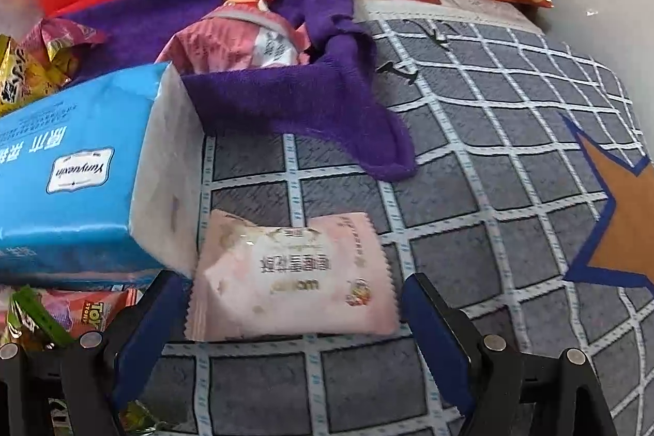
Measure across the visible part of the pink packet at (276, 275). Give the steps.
Actual span: about 7.4 cm
Opposite edges: (195, 275), (390, 275)
Span in the image = 390 - 195 = 195 px
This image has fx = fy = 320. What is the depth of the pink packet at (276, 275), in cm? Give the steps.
Distance from the camera = focal length * actual span / span in the image = 320 * 7.4 / 195 = 12.1 cm
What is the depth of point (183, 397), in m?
0.10
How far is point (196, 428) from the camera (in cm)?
9.0
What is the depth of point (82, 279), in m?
0.11
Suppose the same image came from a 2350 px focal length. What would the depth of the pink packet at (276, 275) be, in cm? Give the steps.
Distance from the camera = focal length * actual span / span in the image = 2350 * 7.4 / 195 = 89.2 cm
